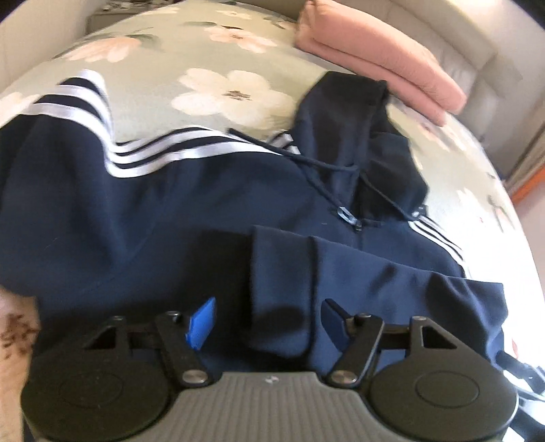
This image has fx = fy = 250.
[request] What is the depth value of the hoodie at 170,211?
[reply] 0.176 meters.
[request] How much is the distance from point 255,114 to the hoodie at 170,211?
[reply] 0.180 meters.
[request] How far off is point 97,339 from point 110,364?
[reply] 0.025 meters.
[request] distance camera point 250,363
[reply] 0.140 meters.
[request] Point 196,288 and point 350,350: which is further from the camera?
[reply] Point 196,288.
